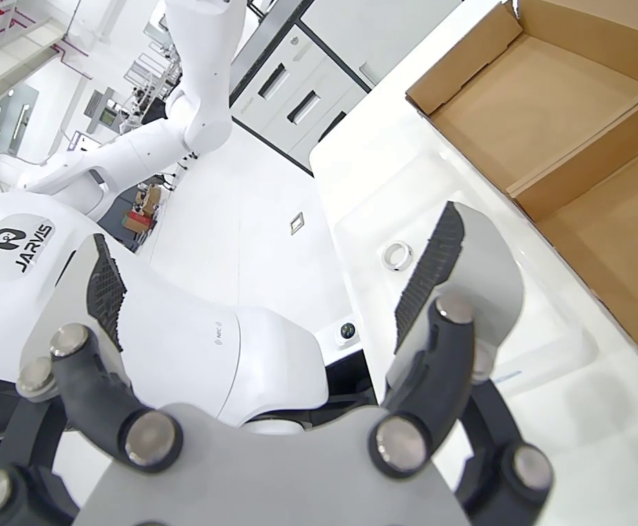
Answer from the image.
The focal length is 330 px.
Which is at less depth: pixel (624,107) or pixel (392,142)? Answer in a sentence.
It looks like pixel (624,107) is nearer.

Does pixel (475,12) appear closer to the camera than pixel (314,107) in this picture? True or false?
True.

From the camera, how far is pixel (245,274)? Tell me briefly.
Roughly 263.0 cm from the viewpoint.

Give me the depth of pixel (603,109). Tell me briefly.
Maybe 41.3 cm.

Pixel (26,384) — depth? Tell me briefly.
6.7 cm, roughly.

